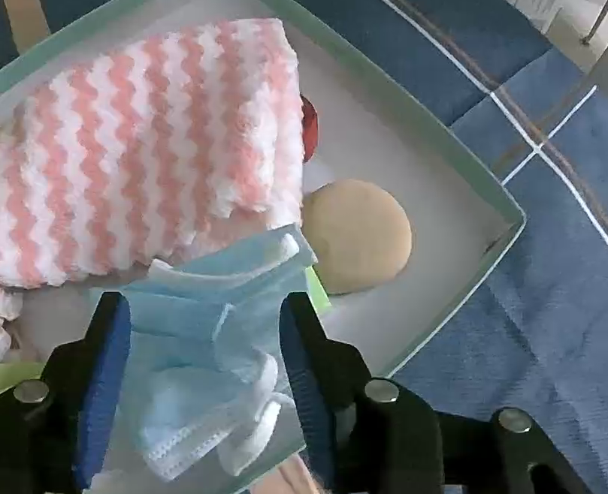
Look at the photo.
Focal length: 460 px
Input: In terms of distance from the camera, does the point at (258, 412) exceed the point at (101, 326)?
Output: yes
